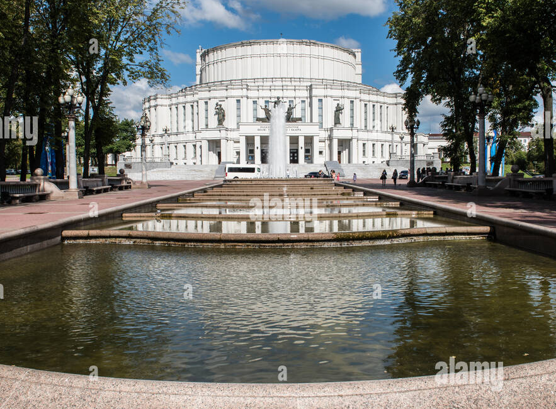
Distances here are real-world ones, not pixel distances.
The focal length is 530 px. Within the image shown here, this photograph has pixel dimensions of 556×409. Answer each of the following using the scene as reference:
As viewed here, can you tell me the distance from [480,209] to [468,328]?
605 inches

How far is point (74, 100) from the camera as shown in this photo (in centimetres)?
3082

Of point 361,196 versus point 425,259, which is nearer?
point 425,259

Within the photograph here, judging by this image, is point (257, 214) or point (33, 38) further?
point (33, 38)

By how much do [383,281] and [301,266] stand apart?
6.38ft

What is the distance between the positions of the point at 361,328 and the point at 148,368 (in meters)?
2.56

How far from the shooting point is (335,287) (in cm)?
862

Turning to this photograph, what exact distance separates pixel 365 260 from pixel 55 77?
92.2ft

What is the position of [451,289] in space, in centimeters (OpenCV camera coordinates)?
(280, 137, 852)

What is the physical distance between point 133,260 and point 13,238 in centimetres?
293

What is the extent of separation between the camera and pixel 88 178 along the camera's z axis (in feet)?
127

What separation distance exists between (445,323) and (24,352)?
489 cm

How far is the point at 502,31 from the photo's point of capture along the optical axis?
2695cm

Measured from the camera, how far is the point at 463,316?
272 inches

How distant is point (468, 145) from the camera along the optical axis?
40771mm

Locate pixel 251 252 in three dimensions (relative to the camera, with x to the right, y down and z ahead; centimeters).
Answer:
(-61, 112, 1226)

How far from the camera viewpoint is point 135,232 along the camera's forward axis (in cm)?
1364

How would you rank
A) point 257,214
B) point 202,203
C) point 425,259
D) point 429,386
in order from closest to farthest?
point 429,386 < point 425,259 < point 257,214 < point 202,203

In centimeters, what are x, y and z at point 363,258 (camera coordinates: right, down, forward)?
(182, 117, 1132)

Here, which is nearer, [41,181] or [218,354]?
[218,354]

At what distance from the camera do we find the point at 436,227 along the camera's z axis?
1433 cm

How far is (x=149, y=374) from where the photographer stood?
4.93 m

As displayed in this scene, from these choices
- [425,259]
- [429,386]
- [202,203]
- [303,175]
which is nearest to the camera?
[429,386]
